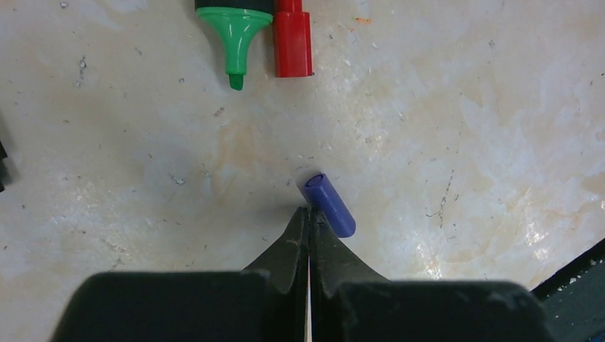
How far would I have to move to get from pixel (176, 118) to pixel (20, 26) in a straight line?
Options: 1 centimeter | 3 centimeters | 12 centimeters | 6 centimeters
6 centimeters
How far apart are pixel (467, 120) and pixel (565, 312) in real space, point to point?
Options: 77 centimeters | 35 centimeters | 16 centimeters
16 centimeters
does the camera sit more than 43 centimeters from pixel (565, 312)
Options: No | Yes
No
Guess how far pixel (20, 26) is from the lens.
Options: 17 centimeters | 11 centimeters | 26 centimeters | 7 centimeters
11 centimeters
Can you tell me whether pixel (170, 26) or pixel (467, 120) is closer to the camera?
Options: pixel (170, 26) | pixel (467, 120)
pixel (170, 26)
